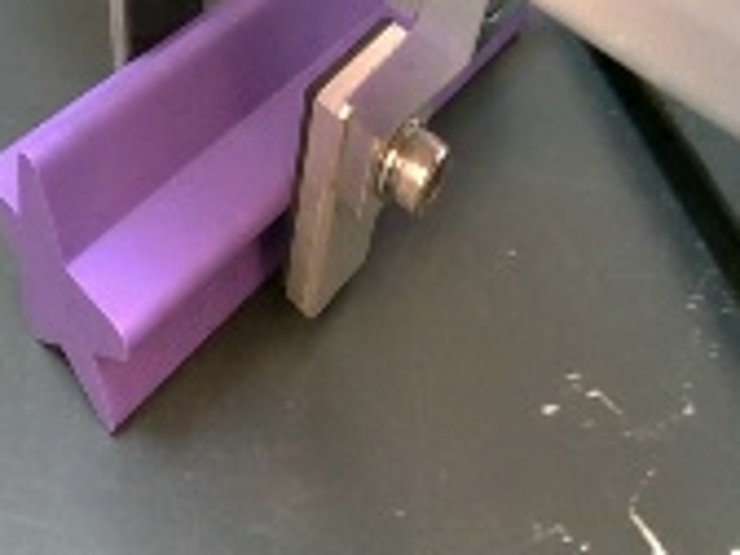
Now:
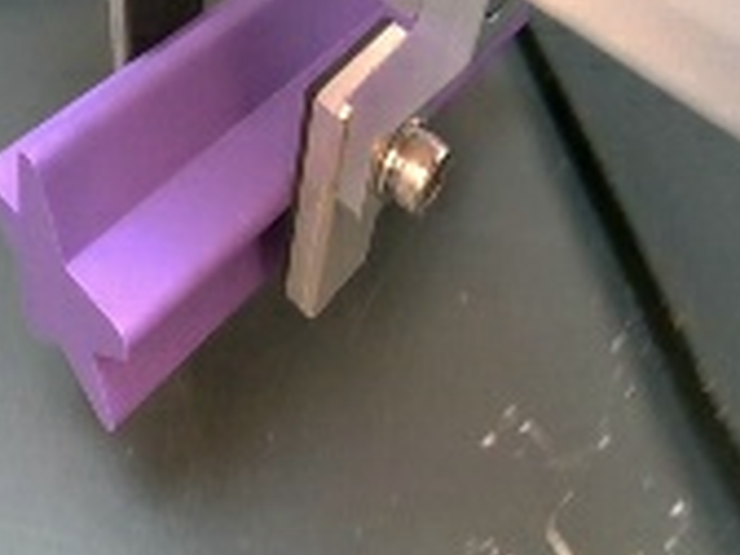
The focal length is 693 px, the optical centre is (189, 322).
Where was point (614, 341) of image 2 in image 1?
[690, 298]
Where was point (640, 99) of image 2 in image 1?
hidden
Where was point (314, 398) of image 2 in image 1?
[342, 362]
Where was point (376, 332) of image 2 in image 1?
[411, 289]
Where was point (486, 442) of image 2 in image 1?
[548, 411]
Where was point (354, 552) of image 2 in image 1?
[396, 539]
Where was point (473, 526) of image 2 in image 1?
[539, 507]
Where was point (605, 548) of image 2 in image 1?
[702, 533]
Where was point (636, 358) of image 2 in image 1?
[717, 317]
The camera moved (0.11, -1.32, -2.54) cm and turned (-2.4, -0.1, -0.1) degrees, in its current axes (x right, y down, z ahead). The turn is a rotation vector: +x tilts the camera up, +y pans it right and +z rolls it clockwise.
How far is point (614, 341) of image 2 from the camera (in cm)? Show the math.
Same point in image 1: (690, 298)
Lens distortion: small
Without the rotation = (690, 298) rotated by (2.4, 0.1, 0.1) degrees = (693, 270)
Parallax in x = 693 - 614 = 79 px
Pixels from centre = 693 - 189 = 504 px
Depth = (focal length * move right - pixels from centre * move ahead) / parallax = (693 * 0.11 - 504 * (-2.54)) / 79 = (76.23 - (-1280.16)) / 79 = 1356.39 / 79 = 17.2 cm
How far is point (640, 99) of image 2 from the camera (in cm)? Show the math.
Same point in image 1: hidden, so can't triangulate
Depth ~ 18.3 cm
